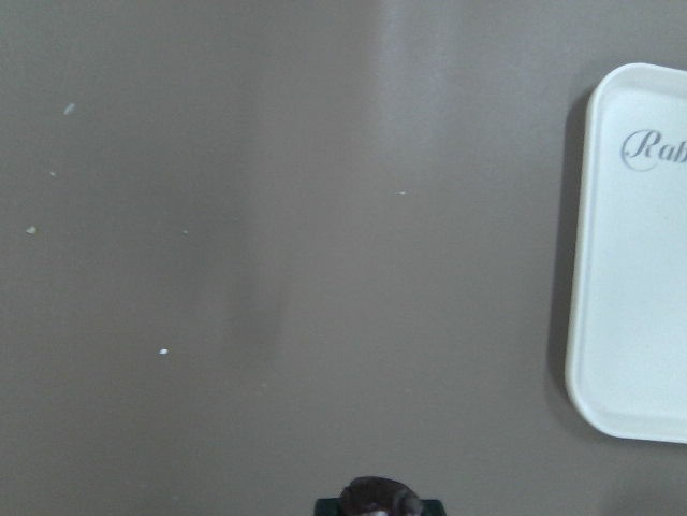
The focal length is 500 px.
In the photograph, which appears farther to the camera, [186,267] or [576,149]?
[576,149]

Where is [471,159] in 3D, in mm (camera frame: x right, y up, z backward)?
(76, 60, -298)

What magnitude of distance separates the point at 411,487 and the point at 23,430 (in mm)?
205

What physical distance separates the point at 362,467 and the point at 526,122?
0.734ft

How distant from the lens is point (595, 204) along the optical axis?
30.4 centimetres

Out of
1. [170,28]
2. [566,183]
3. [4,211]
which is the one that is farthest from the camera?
[566,183]

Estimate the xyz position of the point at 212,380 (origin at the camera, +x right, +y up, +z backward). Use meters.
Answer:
(-0.070, -0.063, -0.267)

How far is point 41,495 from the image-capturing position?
0.251 metres

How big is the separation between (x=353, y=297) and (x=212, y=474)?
0.120 meters

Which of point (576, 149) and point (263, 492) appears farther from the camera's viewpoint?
point (576, 149)

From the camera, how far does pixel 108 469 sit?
25.6 centimetres

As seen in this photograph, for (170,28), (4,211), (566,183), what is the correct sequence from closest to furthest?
1. (4,211)
2. (170,28)
3. (566,183)

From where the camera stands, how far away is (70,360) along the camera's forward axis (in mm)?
259

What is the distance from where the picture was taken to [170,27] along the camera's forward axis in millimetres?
282

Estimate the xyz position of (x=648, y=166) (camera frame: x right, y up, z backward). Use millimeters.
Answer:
(190, 59, -311)

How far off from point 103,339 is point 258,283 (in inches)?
3.34

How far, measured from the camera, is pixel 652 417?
0.295m

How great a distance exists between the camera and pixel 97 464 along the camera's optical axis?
25.6 centimetres

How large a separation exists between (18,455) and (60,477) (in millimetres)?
24

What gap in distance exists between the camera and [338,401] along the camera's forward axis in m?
0.274

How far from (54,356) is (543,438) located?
272 mm

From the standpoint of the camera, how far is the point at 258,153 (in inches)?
11.08

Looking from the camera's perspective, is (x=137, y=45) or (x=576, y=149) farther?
(x=576, y=149)
